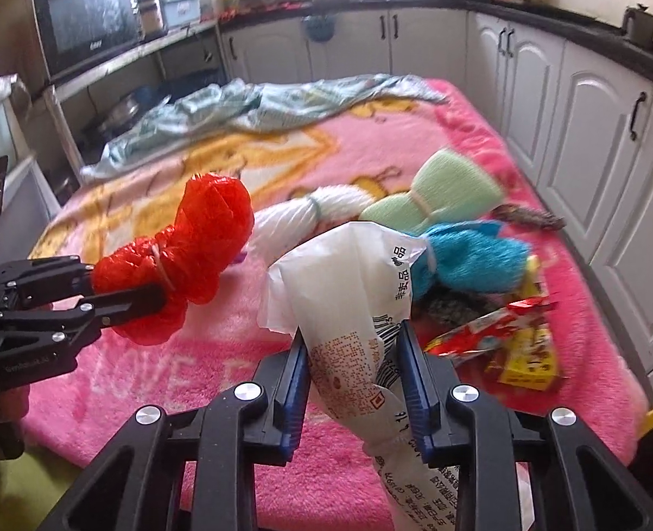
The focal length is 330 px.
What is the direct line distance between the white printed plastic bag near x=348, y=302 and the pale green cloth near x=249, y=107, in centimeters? 62.2 centimeters
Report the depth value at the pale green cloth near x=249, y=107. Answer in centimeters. 60.7 centimeters
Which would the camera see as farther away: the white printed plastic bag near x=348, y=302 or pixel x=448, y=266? pixel x=448, y=266
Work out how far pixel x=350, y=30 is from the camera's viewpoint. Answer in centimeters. 133.3 centimeters
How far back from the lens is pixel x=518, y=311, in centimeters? 18.8 centimeters
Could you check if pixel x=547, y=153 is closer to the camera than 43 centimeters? nope
